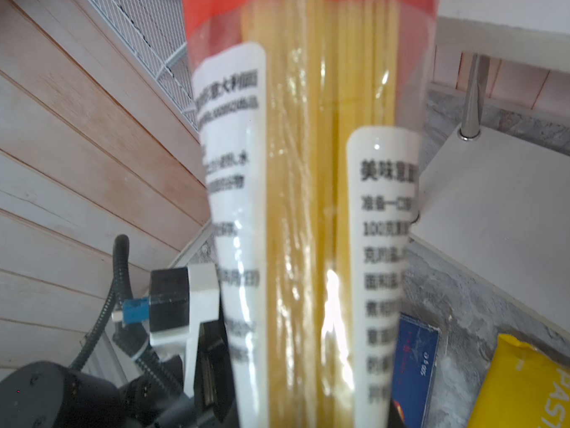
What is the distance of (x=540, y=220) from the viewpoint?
320 mm

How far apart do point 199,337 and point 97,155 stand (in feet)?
1.198

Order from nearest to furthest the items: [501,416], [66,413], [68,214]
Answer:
[66,413]
[501,416]
[68,214]

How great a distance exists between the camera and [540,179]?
1.107ft

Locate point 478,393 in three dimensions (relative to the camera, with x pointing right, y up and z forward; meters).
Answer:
(0.232, -0.200, 0.329)

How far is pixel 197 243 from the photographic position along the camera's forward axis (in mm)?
620

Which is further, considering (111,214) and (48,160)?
(111,214)

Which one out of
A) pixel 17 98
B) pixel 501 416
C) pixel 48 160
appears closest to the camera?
pixel 501 416

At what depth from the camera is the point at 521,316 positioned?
34.1 centimetres

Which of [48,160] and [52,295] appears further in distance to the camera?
[52,295]

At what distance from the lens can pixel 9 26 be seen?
13.21 inches

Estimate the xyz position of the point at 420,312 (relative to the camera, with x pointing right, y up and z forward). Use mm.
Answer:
(191, -129, 387)

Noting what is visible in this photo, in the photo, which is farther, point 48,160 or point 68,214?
point 68,214

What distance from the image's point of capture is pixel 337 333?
54mm

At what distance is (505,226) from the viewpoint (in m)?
0.332

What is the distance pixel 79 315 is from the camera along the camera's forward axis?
57.2cm

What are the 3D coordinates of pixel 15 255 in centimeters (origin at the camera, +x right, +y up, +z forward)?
(-40.2, -5.6, 45.7)

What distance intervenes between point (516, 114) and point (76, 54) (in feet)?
2.257

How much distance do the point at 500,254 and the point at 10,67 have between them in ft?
2.061

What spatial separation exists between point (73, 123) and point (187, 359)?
379mm

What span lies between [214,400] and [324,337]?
0.211m

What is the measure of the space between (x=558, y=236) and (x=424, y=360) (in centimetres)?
20.9

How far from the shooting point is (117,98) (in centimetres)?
44.0
